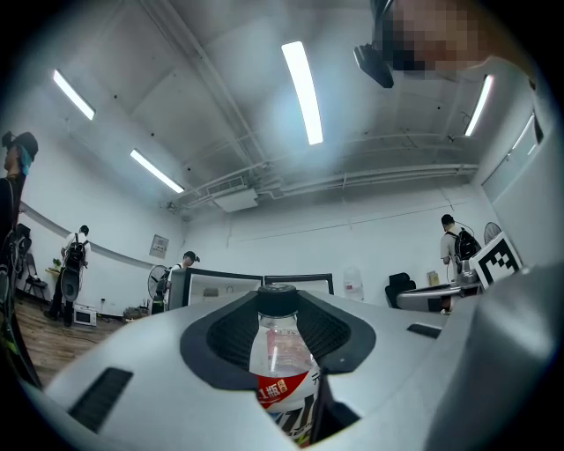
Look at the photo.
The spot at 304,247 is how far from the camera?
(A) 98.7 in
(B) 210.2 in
A

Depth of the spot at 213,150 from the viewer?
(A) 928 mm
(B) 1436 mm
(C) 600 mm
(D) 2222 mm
D

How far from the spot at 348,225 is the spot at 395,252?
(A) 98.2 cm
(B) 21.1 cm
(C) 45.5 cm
A

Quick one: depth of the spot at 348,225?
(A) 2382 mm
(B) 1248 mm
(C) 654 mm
A

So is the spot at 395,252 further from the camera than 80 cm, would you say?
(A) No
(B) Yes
B

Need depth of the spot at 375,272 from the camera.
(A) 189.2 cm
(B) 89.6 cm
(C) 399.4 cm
A

